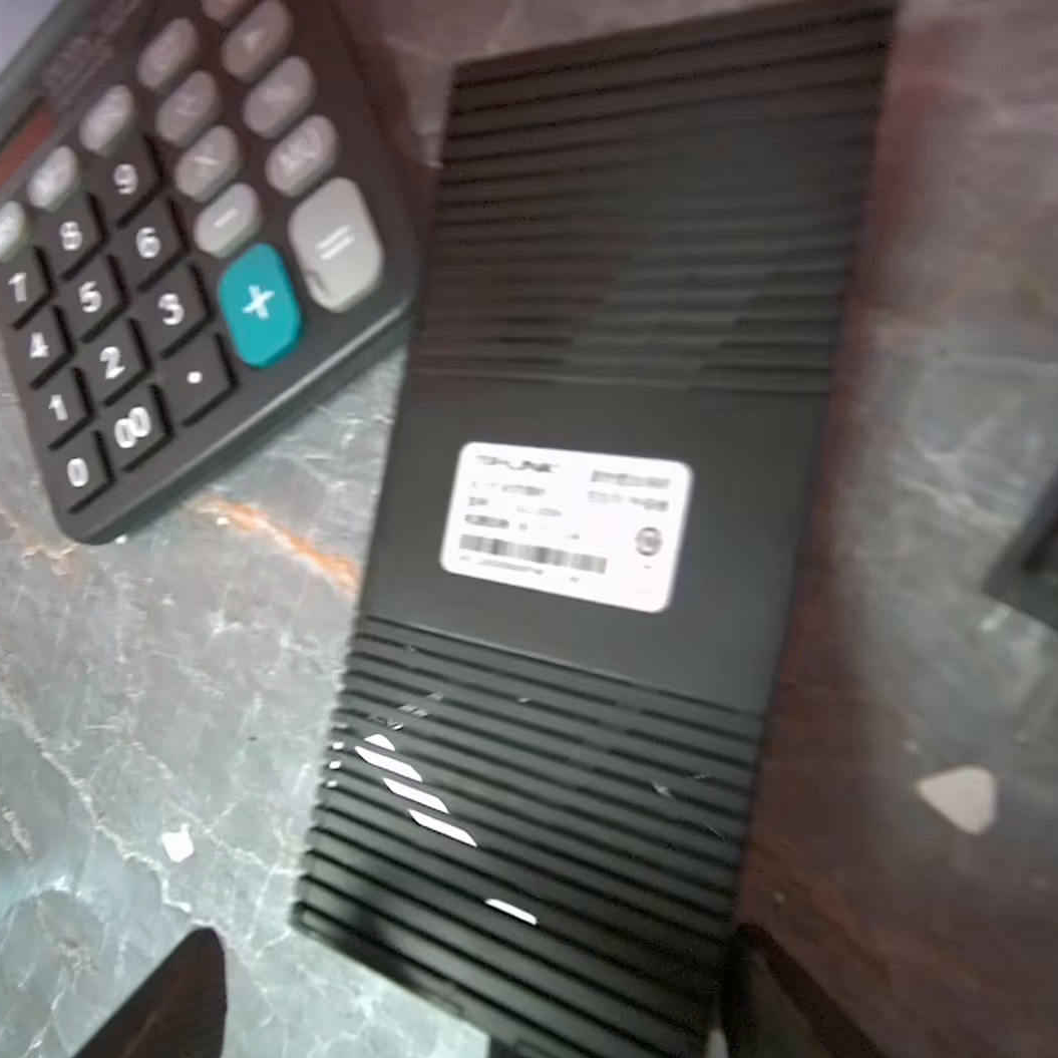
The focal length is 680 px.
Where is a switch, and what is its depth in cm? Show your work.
Pixel: (565, 667)
Endpoints: (381, 488), (796, 567)
Span in pixels = sqrt((796 - 381)^2 + (567 - 488)^2) = 422 px
Physical span: about 6.4 cm
Distance = focal length * physical span / span in pixels = 680 * 6.4 / 422 = 10.3 cm
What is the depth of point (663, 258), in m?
0.099
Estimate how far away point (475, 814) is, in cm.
10.1
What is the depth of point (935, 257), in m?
0.105
